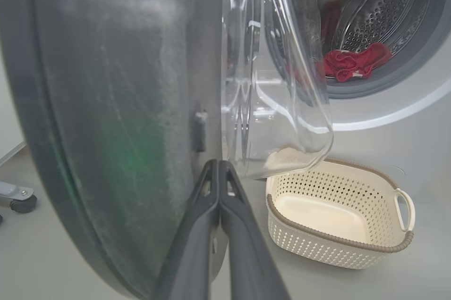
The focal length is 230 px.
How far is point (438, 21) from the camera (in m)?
0.372
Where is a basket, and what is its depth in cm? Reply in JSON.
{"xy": [336, 225], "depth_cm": 56.4}
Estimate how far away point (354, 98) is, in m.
0.493
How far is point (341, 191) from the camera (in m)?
0.586
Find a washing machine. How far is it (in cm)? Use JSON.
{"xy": [432, 8], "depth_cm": 38.0}
